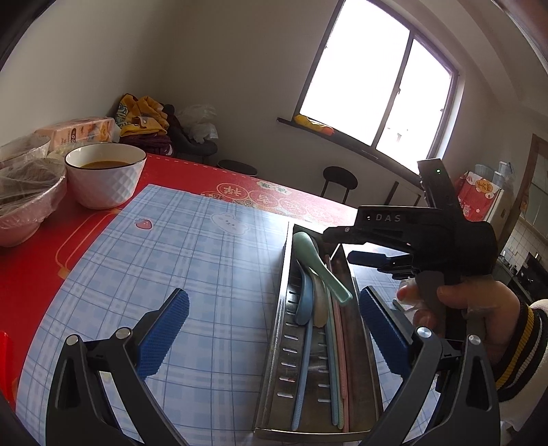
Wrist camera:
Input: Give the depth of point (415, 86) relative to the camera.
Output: Measured from the camera, point (415, 86) is 46.4 inches away.
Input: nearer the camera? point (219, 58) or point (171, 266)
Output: Comparing point (219, 58) and point (171, 266), the smaller distance from the camera belongs to point (171, 266).
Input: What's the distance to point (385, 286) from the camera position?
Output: Point (385, 286) sits 12.8 inches from the camera.
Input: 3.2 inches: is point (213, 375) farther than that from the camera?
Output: yes
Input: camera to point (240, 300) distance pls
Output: Point (240, 300) appears at a camera distance of 8.3 inches.
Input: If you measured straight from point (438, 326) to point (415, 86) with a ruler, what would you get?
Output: Straight-line distance, point (438, 326) to point (415, 86): 78.8 inches.
